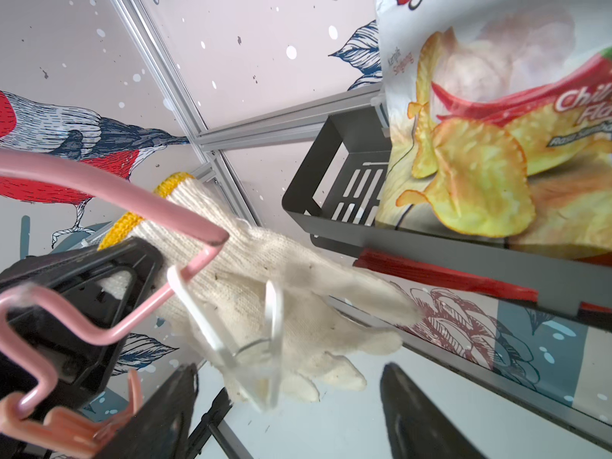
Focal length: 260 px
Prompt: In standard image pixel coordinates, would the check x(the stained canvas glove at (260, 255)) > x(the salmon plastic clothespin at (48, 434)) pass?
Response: Yes

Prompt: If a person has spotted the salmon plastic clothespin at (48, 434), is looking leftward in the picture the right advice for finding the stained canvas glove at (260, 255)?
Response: No

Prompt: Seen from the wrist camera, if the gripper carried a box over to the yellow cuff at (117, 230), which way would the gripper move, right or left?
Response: Left

